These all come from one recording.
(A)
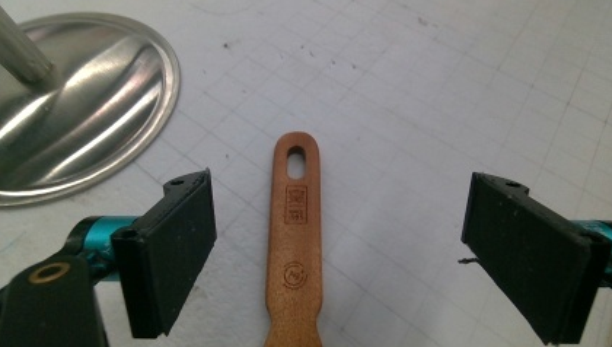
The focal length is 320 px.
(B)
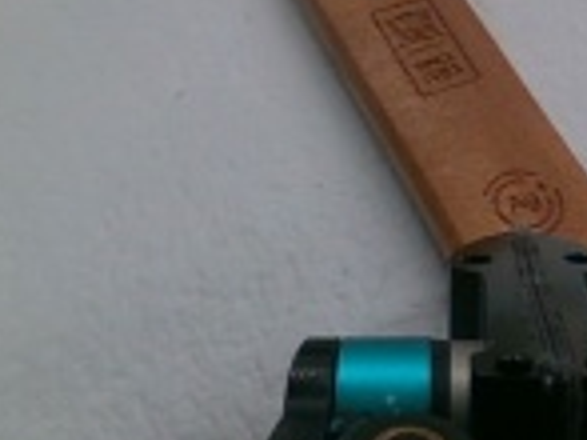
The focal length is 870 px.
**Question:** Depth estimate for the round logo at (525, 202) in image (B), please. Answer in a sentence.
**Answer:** From the look of it, the round logo at (525, 202) in image (B) is 125 millimeters from the camera.

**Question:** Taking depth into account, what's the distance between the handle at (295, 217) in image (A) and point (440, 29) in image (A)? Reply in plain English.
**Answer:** Straight-line distance, the handle at (295, 217) in image (A) to point (440, 29) in image (A): 185 millimeters.

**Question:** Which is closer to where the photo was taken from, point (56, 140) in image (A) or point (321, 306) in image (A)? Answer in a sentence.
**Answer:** Of point (321, 306) in image (A) and point (56, 140) in image (A), the one nearer the lens is point (321, 306) in image (A).

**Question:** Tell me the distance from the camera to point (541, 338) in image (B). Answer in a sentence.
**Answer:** The depth of point (541, 338) in image (B) is 74 millimeters.

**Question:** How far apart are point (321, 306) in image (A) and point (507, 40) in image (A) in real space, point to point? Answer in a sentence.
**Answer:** Between point (321, 306) in image (A) and point (507, 40) in image (A), the distance is 232 millimeters.

